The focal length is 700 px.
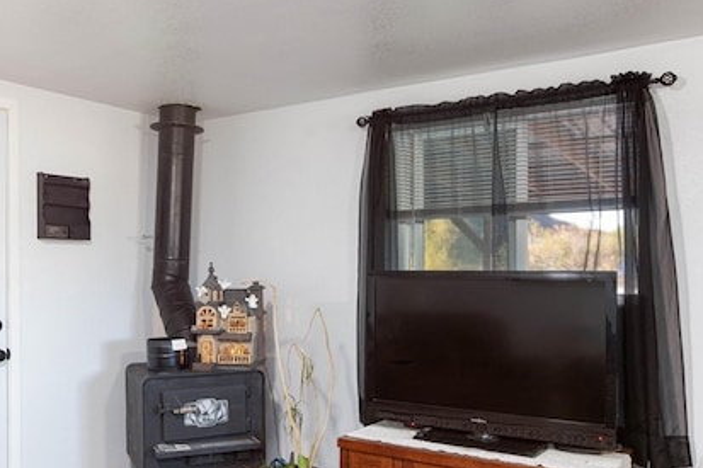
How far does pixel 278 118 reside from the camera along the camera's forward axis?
4034 mm

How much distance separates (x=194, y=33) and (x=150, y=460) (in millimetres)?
2055

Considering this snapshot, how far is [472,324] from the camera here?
9.70 ft

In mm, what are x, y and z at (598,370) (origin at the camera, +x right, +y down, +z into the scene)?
(929, 517, 2697)

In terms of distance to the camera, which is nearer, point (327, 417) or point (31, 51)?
point (31, 51)

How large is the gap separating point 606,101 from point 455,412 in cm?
145

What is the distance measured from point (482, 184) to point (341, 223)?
0.83 m

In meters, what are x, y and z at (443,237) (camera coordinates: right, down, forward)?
(0.44, 0.02, 3.41)

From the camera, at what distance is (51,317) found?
358 centimetres

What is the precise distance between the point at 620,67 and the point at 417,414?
1705 mm

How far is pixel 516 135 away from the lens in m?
3.25

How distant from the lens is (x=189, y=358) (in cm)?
368

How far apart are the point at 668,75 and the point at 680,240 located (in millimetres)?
665

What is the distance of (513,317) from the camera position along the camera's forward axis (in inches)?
113

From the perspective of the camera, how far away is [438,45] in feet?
9.85

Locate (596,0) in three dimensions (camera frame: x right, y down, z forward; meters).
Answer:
(0.85, -0.81, 2.55)

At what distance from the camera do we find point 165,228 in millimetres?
3799

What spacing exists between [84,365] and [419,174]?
2.09 m

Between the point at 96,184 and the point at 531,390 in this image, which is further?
the point at 96,184

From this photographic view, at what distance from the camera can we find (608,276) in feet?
8.88

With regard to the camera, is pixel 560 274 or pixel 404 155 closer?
pixel 560 274
